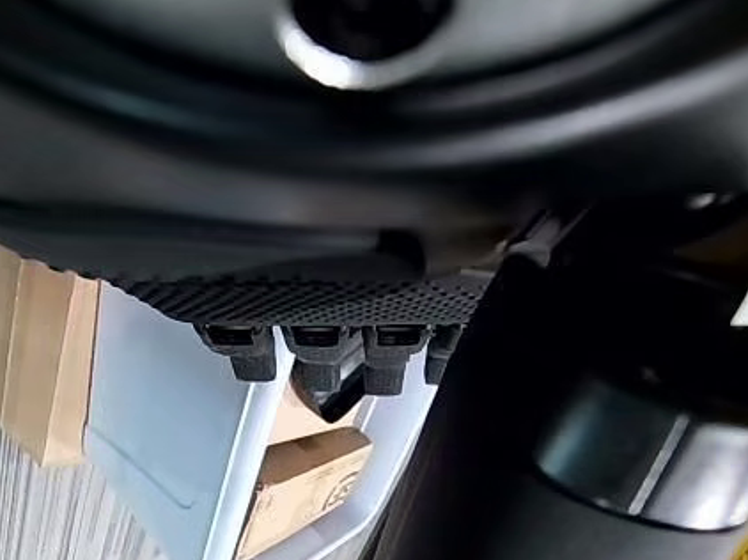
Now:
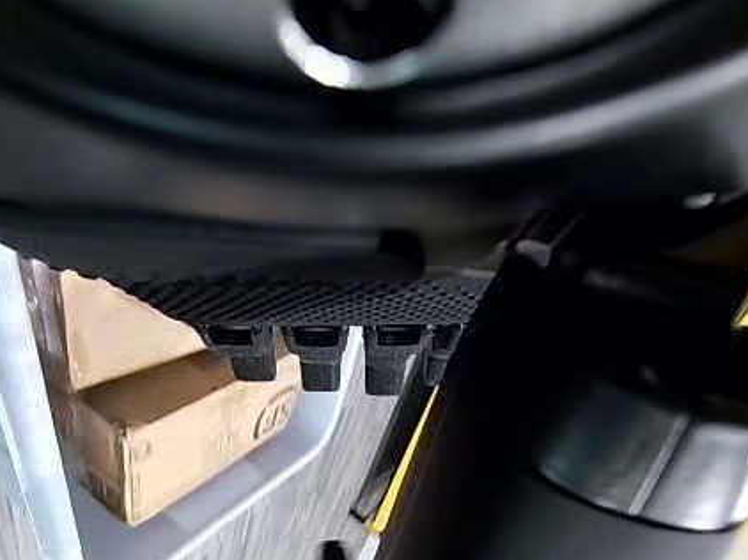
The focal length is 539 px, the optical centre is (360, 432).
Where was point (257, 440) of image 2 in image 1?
[323, 511]
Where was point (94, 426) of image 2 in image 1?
hidden
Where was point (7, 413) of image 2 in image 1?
[230, 462]
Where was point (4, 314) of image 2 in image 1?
[259, 399]
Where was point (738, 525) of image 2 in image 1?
on the gripper
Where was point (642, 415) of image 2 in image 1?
on the gripper
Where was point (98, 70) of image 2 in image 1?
on the gripper
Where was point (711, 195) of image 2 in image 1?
on the gripper
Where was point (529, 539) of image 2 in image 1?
on the gripper
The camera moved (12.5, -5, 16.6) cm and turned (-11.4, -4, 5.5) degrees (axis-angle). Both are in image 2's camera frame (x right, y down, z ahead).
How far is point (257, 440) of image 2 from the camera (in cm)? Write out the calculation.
Same point in image 1: (323, 511)
Lens distortion: small
Corrected for the turn = (323, 511) rotated by (11.4, 4, -5.5) degrees = (363, 405)
Parallax in x = 363 − 257 = 106 px
Pixels from centre = 363 − 360 = 3 px
Depth = (focal length × move right − pixels from centre × move ahead) ÷ parallax = (539 × 12.5 − 3 × 16.6) ÷ 106 = (6737.5 − 49.8) ÷ 106 = 6687.7 ÷ 106 = 63.1 cm
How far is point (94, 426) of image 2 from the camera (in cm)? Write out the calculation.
Same point in image 1: hidden, so can't triangulate
Depth by eye ≈ 47.6 cm
